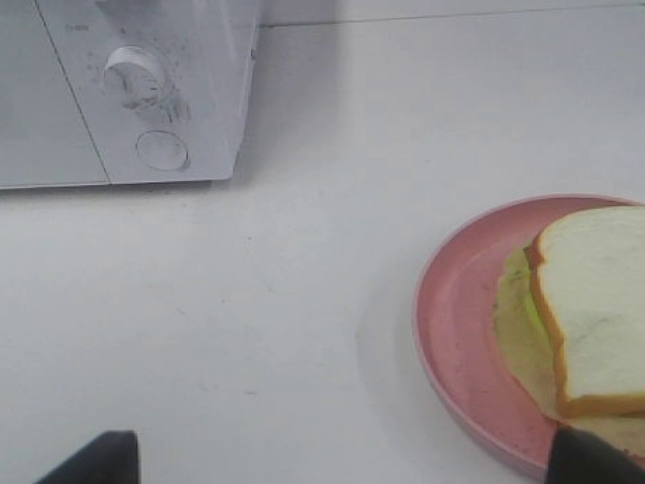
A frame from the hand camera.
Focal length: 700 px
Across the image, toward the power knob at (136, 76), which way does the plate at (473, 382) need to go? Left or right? Left
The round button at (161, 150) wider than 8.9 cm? No
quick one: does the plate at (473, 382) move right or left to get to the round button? Left
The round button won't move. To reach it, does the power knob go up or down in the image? Down
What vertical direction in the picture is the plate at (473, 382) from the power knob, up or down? Down
